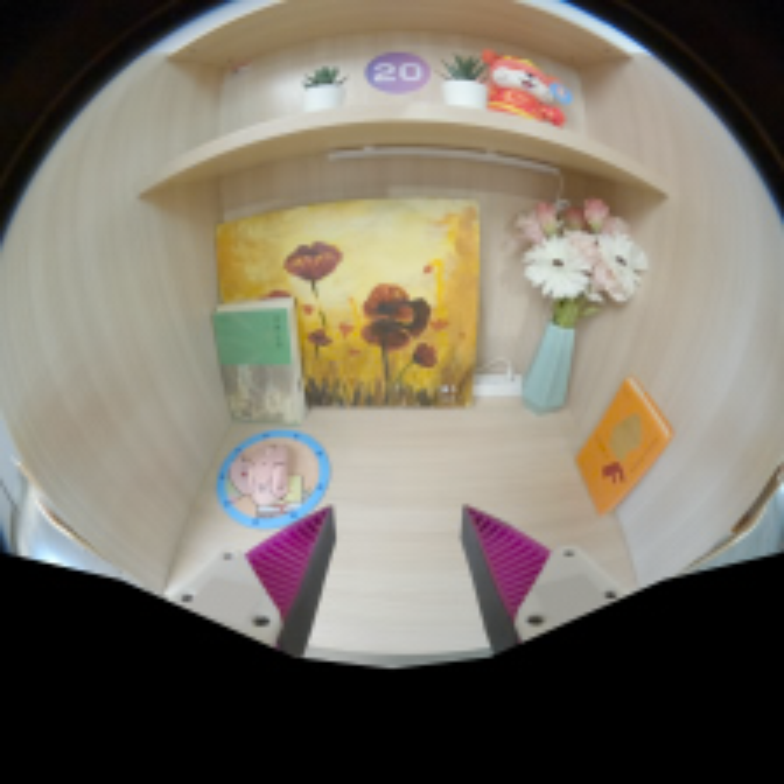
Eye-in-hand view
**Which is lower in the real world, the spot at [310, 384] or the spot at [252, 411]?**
spot at [252, 411]

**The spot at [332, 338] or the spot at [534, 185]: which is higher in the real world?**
spot at [534, 185]

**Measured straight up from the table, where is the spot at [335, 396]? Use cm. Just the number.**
3.1

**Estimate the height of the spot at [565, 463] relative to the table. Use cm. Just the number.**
0.0

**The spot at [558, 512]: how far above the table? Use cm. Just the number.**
0.0

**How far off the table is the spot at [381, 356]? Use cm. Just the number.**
11.4

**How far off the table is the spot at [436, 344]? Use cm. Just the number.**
13.8

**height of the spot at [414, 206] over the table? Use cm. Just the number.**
37.9

